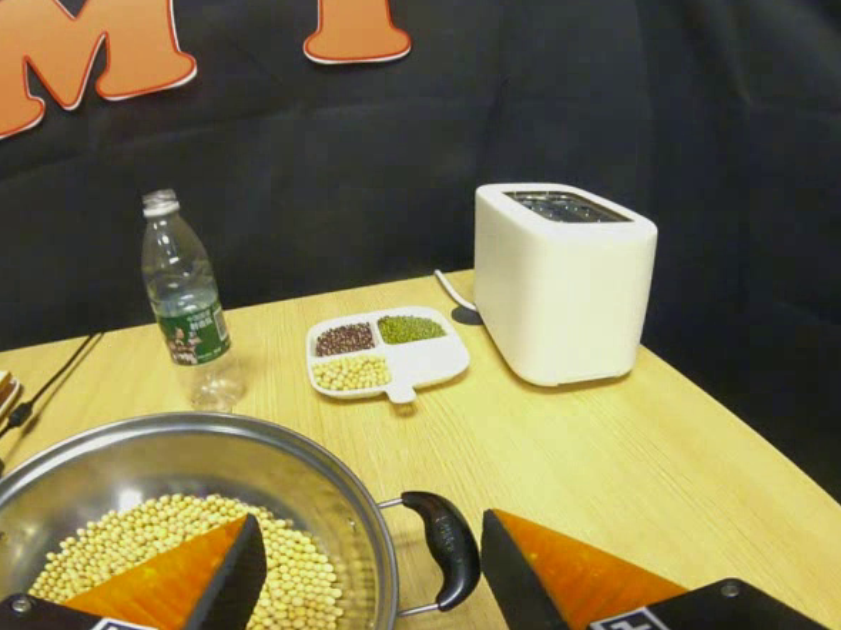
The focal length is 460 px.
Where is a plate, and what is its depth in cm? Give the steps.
Position in the image: (428, 361)
Endpoints: (307, 367), (464, 347)
Span in the image = √((464 - 307)² + (367 - 347)²) = 158 px
Real span ≈ 15.1 cm
Distance from the camera = focal length × real span / span in the image = 460 × 15.1 / 158 = 44.0 cm
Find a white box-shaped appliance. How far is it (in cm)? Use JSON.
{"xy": [562, 244], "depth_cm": 29.7}
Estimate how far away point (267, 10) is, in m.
0.49
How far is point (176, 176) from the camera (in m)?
0.59
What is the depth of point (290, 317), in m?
0.58
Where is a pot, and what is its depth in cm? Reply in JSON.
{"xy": [168, 453], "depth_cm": 27.6}
